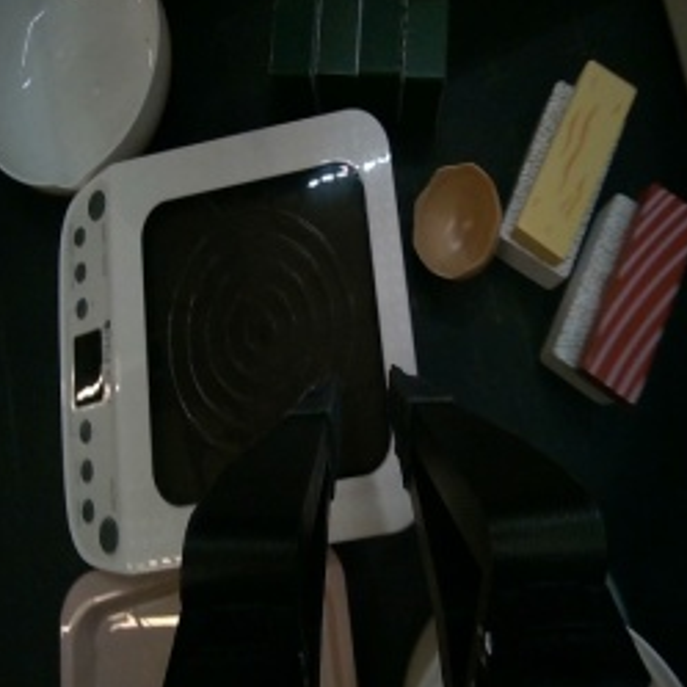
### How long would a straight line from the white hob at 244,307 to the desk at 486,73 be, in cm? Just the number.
18.3

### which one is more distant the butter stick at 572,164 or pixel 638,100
pixel 638,100

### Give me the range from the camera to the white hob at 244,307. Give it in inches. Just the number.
8.8

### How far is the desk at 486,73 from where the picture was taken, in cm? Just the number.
26.4

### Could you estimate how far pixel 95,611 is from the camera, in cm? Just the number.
23.6

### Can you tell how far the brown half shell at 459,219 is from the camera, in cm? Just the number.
23.6

